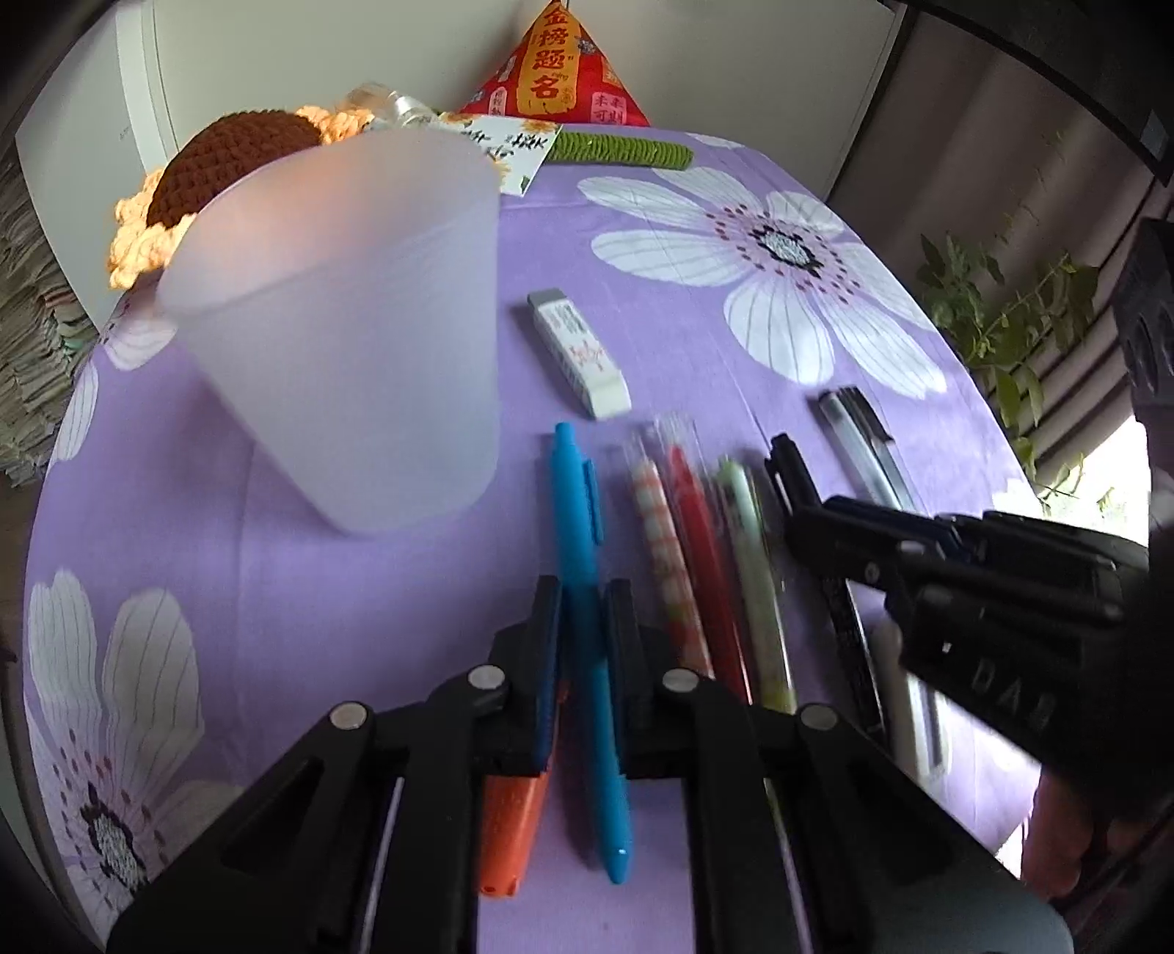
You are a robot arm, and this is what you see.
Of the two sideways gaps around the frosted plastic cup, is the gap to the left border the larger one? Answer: no
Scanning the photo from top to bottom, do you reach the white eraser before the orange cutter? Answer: yes
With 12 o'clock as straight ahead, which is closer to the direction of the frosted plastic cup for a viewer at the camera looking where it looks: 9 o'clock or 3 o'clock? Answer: 9 o'clock
